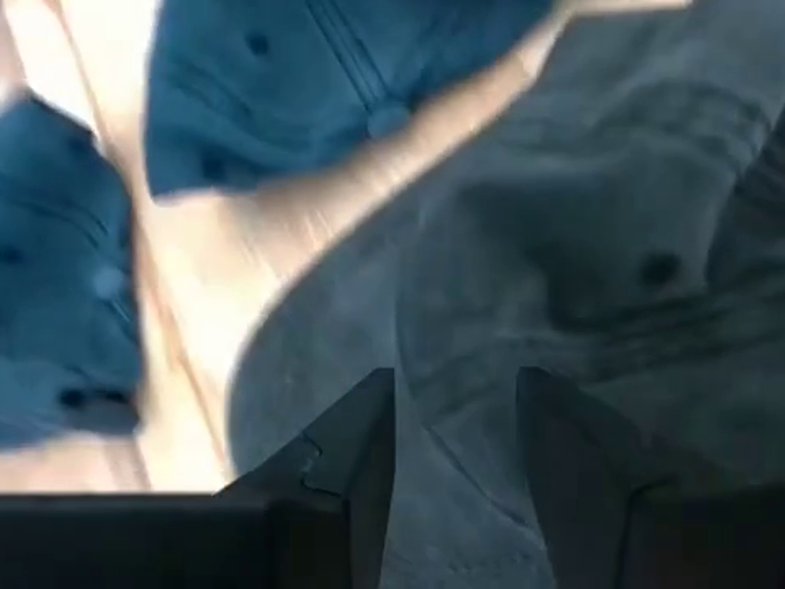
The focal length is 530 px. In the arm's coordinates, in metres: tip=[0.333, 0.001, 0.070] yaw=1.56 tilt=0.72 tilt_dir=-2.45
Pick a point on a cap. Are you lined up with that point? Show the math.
Cap: pixel (635, 247)
Going straight down, the gripper lands at: (495, 387)
Offset right in the picture ≈ 0.035 m
Offset up in the picture ≈ 0.033 m
Picture right, in the arm's axes = (cos(yaw), sin(yaw)) = (cos(1.56), sin(1.56)) = (0.011, 1.000)
Picture up, in the arm's axes = (-sin(yaw), cos(yaw)) = (-1.000, 0.011)
Move = offset right · picture right + offset up · picture up = 0.035 · (0.011, 1.000) + 0.033 · (-1.000, 0.011) = (-0.033, 0.035) m
New position = tip + move = (0.333, 0.001) + (-0.033, 0.035) = (0.300, 0.036) m
Length of the move = √((-0.033)² + 0.035²) = 0.048 m
Lined up (within 0.02 m)? 0.048 ≥ 0.02, so no
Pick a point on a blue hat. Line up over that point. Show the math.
Blue hat: pixel (7, 357)
Going straight down, the gripper lands at: (495, 387)
Offset right in the picture ≈ -0.205 m
Offset up in the picture ≈ 0.012 m
Picture right, in the arm's axes = (cos(yaw), sin(yaw)) = (cos(1.56), sin(1.56)) = (0.011, 1.000)
Picture up, in the arm's axes = (-sin(yaw), cos(yaw)) = (-1.000, 0.011)
Move = offset right · picture right + offset up · picture up = -0.205 · (0.011, 1.000) + 0.012 · (-1.000, 0.011) = (-0.014, -0.205) m
New position = tip + move = (0.333, 0.001) + (-0.014, -0.205) = (0.319, -0.204) m
Length of the move = √((-0.014)² + (-0.205)²) = 0.205 m
Lined up before the move (within 0.02 m)? 0.205 ≥ 0.02, so no
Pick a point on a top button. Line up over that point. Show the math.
Top button: pixel (391, 115)
Going straight down, the gripper lands at: (495, 387)
Offset right in the picture ≈ -0.044 m
Offset up in the picture ≈ 0.098 m
Picture right, in the arm's axes = (cos(yaw), sin(yaw)) = (cos(1.56), sin(1.56)) = (0.011, 1.000)
Picture up, in the arm's axes = (-sin(yaw), cos(yaw)) = (-1.000, 0.011)
Move = offset right · picture right + offset up · picture up = -0.044 · (0.011, 1.000) + 0.098 · (-1.000, 0.011) = (-0.098, -0.043) m
New position = tip + move = (0.333, 0.001) + (-0.098, -0.043) = (0.235, -0.042) m
Length of the move = √((-0.098)² + (-0.043)²) = 0.107 m
Lined up before the move (within 0.02 m)? 0.107 ≥ 0.02, so no
